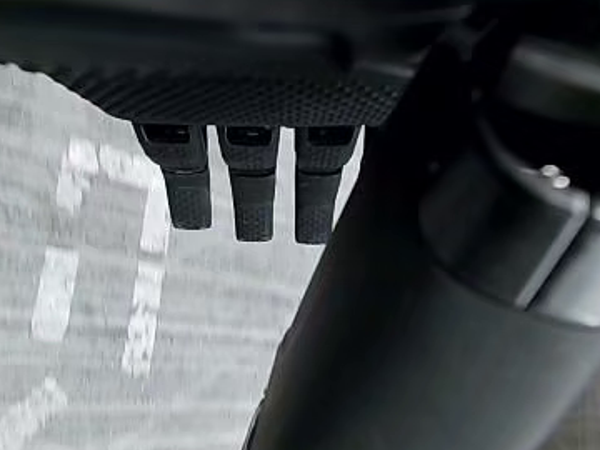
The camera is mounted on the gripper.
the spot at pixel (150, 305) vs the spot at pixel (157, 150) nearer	The spot at pixel (157, 150).
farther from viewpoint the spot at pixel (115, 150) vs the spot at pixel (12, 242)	The spot at pixel (115, 150).
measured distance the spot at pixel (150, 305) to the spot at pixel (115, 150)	21.7 cm.
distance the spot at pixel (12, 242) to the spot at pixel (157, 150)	53.6 cm.
